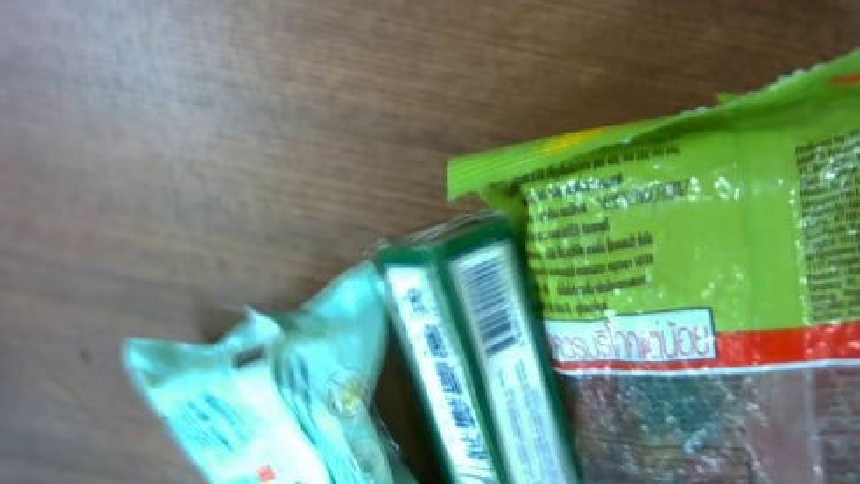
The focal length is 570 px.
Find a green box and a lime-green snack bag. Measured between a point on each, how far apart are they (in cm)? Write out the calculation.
Green box: pixel (465, 316), depth ≈ 14.2 cm
Lime-green snack bag: pixel (787, 239), depth ≈ 11.9 cm
Difference across the image ≈ 7.1 cm
Depth difference = 14.2 - 11.9 = 2.3 cm
Total distance = √(difference across the image² + depth difference²) = √(7.1² + 2.3²) = 7.5 cm
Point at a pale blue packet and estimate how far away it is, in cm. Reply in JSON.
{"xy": [258, 397], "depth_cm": 14.9}
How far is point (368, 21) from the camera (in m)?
0.16
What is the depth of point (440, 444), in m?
0.16
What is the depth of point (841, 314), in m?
0.12
